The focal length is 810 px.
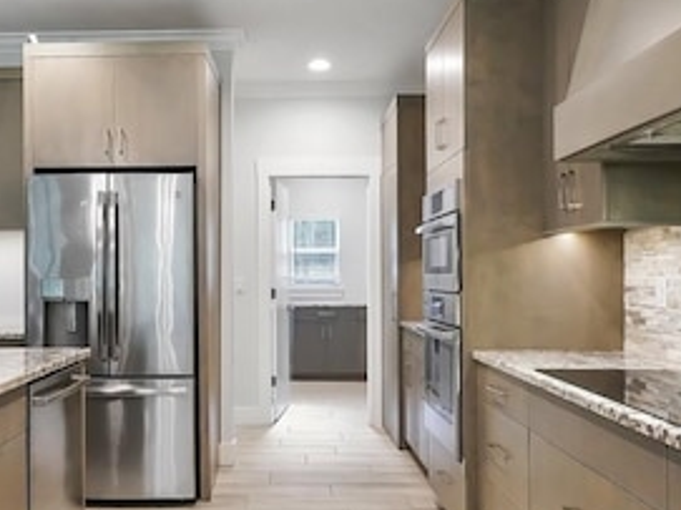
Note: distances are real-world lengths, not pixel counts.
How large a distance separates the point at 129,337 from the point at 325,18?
85.0 inches

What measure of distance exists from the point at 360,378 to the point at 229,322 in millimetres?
4350

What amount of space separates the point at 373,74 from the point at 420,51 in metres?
0.66

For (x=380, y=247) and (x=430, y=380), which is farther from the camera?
(x=380, y=247)

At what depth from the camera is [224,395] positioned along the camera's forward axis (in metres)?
5.06

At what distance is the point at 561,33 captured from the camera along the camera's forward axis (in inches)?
129

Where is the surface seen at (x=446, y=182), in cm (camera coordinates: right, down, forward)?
(48, -34, 391)

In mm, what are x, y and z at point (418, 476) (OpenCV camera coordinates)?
(446, 1314, 4891)

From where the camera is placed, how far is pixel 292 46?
532 centimetres

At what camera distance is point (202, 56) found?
4329 mm

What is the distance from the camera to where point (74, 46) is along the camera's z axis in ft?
13.9

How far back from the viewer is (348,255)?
9.44 meters

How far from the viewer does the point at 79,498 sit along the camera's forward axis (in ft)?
10.2

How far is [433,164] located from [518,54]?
850mm

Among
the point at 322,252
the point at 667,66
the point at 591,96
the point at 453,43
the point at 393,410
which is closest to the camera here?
the point at 667,66

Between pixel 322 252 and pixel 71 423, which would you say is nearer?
pixel 71 423

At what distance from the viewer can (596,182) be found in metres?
2.90

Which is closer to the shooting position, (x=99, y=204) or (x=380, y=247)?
(x=99, y=204)

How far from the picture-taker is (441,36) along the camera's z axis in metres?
4.04

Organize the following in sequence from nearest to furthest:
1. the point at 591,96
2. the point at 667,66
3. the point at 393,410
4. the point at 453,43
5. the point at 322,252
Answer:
the point at 667,66 → the point at 591,96 → the point at 453,43 → the point at 393,410 → the point at 322,252

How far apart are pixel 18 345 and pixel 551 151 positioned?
3.00 m

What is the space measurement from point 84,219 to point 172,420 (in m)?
1.15

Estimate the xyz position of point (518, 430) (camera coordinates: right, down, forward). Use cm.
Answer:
(60, 61, 287)
